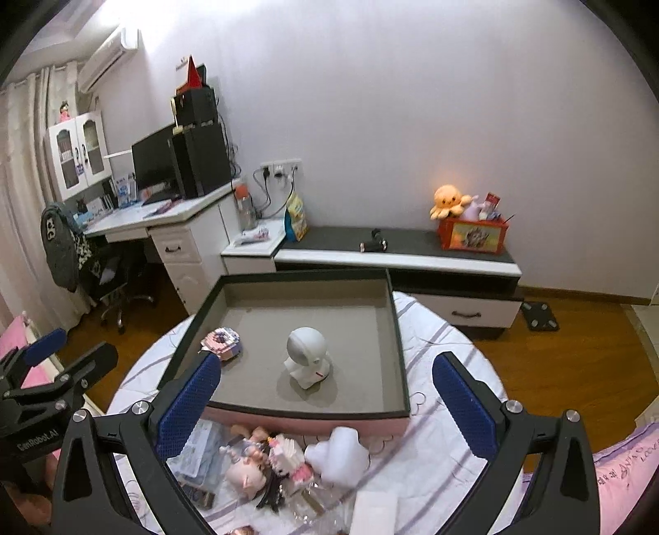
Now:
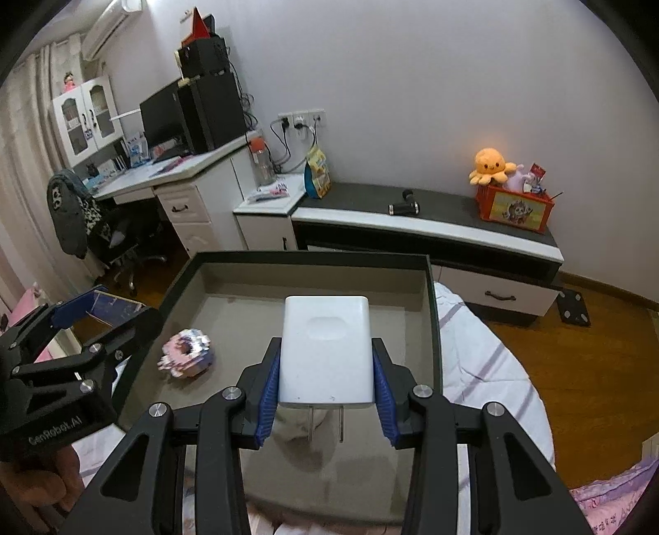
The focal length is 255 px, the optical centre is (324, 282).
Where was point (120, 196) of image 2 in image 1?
[112, 235]
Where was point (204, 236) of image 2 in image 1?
[195, 275]
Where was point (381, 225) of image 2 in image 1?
[353, 261]
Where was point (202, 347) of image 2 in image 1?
[235, 337]
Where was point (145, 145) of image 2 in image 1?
[133, 186]
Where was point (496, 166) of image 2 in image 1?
[452, 200]
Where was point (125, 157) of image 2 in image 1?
[112, 196]
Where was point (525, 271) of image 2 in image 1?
[487, 289]
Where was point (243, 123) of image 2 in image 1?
[228, 171]
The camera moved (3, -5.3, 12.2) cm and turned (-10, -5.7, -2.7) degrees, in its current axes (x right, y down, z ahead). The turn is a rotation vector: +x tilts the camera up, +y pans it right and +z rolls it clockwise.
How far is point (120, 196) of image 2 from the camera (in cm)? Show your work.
In image 1: (112, 235)
Lens distortion: too large to triangulate
Depth by eye ~ 107.5 cm
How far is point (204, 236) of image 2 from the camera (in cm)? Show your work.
In image 1: (195, 275)
Lens distortion: too large to triangulate
Depth by eye ~ 107.0 cm
